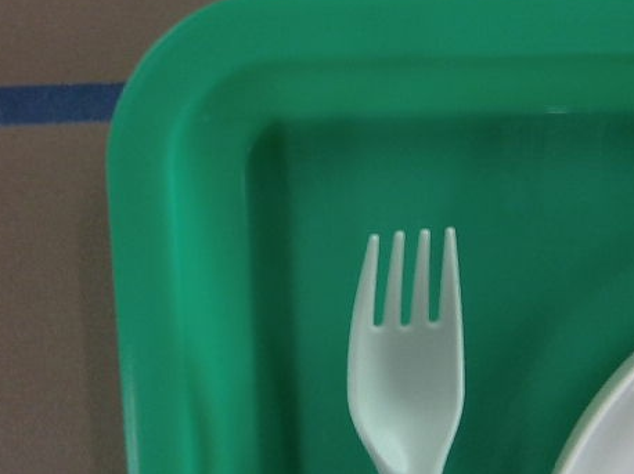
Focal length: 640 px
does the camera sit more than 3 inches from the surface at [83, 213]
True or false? True.
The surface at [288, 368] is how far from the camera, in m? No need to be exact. Looks like 0.17 metres.
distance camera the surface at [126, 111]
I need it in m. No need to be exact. That's 0.14 metres.
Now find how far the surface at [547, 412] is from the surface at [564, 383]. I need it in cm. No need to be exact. I get 1 centimetre.
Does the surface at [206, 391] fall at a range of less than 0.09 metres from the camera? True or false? False.
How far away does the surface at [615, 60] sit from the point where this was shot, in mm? The depth is 135 millimetres.
